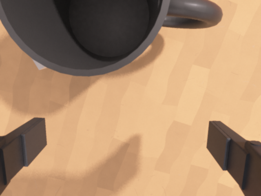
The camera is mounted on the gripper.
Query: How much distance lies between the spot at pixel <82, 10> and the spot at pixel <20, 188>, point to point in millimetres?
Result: 194
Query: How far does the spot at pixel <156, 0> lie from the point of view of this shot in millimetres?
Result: 127
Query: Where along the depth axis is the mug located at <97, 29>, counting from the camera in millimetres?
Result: 193
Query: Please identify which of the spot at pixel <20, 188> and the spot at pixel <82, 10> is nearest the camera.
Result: spot at pixel <82, 10>
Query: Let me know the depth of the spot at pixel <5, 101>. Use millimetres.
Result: 214
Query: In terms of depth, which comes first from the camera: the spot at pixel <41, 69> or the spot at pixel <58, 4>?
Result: spot at pixel <58, 4>
